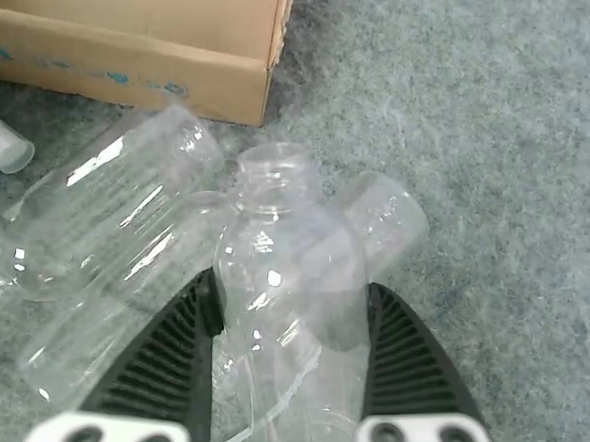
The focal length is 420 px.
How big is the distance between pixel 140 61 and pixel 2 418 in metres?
0.16

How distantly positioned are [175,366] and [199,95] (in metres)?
0.13

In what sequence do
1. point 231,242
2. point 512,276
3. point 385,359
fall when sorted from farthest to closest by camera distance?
point 512,276, point 231,242, point 385,359

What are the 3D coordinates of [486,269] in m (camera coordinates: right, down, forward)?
(0.096, 0.024, 0.210)

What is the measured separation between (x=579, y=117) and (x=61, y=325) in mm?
283

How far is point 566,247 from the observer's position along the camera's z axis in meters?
0.22

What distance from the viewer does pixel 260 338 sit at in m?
0.14

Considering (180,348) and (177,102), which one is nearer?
(180,348)

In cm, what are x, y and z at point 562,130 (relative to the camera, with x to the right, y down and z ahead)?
(14.7, -5.0, 23.1)

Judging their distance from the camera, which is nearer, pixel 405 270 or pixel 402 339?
pixel 402 339

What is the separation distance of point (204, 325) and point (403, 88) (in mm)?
170

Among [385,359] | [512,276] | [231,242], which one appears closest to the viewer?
[385,359]

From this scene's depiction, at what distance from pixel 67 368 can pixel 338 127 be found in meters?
0.17

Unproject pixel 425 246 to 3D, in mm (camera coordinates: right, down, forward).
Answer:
(65, 13, 210)

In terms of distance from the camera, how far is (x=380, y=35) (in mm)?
233

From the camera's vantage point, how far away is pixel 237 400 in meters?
0.18

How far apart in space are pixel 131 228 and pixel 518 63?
225mm

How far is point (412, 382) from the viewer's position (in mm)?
91

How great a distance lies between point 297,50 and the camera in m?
0.23

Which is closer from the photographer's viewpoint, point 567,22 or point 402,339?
point 402,339

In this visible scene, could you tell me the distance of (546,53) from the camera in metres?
0.24

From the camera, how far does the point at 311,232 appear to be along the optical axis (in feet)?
0.50

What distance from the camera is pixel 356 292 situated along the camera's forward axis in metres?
0.14
